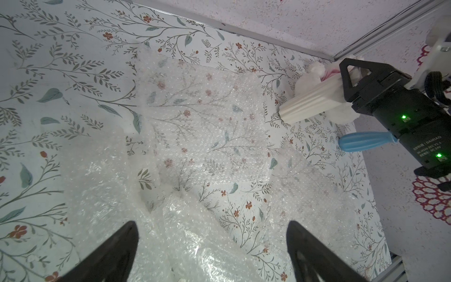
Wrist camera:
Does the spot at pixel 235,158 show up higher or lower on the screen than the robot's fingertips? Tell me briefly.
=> In the shot, the spot at pixel 235,158 appears higher than the robot's fingertips.
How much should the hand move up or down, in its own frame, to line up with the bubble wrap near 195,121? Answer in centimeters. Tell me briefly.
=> Go 3.0 cm down.
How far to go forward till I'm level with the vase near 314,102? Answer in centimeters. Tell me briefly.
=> The vase near 314,102: 28.6 cm.
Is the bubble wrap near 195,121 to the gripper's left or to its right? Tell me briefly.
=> Going by the photo, left.
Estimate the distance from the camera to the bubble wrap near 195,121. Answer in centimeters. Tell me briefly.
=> I'd say 33.1 cm.
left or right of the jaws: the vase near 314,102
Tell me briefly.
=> The vase near 314,102? right.
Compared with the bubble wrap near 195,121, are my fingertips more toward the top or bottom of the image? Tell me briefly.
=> The fingertips are closer to the bottom edge than the bubble wrap near 195,121.
